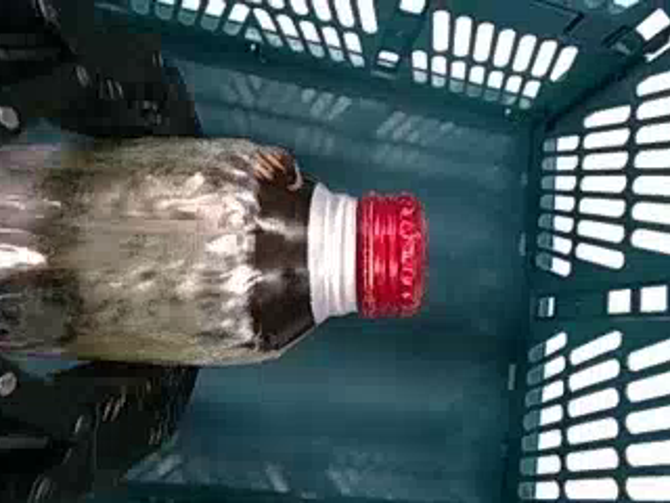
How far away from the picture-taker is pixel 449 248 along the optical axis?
0.311 meters

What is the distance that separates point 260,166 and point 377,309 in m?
0.055

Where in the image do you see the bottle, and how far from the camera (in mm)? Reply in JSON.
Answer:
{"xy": [158, 252], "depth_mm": 127}

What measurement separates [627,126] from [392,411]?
0.710 ft

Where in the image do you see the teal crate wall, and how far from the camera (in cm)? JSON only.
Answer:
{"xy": [472, 367], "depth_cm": 29.9}

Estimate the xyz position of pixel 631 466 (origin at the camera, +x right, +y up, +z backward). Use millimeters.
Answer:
(134, -97, -193)

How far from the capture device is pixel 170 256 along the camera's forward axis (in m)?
0.126

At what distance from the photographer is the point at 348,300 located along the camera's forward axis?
0.136 m

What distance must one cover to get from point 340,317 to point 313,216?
6.67 inches

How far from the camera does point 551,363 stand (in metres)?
0.264

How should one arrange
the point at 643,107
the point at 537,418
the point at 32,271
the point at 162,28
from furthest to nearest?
the point at 162,28 → the point at 537,418 → the point at 643,107 → the point at 32,271

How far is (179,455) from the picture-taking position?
0.272 meters

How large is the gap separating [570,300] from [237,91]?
0.250 m

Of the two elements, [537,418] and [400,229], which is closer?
[400,229]

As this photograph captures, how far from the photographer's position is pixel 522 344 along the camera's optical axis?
29.7cm

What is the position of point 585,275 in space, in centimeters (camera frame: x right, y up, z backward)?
(14.2, -1.4, -24.6)

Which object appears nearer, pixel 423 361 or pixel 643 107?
pixel 643 107

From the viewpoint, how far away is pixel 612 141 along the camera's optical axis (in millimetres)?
240

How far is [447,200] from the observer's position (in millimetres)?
316
